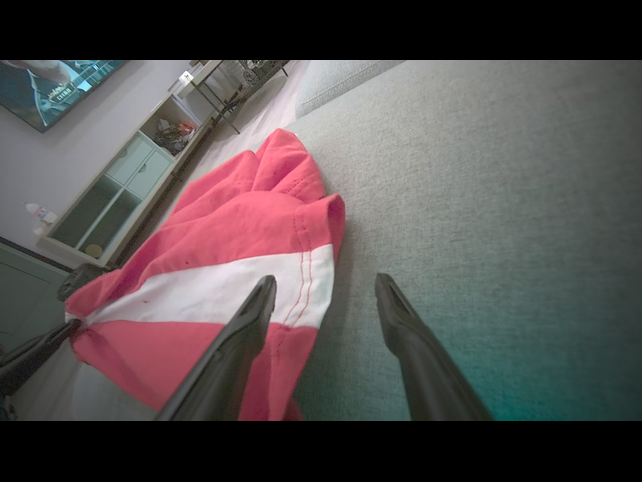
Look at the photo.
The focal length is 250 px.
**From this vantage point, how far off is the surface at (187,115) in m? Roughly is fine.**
2.22 metres

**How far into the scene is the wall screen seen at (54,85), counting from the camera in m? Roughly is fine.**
1.69 metres

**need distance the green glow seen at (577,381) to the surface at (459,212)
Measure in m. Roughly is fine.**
0.08 metres

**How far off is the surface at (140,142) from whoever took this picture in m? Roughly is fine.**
1.95 metres

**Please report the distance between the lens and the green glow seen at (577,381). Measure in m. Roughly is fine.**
0.08 metres

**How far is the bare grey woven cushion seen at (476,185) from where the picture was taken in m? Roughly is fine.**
0.13 metres

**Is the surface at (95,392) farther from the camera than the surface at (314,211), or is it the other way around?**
the surface at (95,392)

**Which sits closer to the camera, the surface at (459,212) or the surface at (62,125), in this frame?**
the surface at (459,212)

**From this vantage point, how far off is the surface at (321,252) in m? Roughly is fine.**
0.13 metres

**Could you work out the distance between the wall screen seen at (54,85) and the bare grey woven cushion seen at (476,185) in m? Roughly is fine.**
2.80 metres

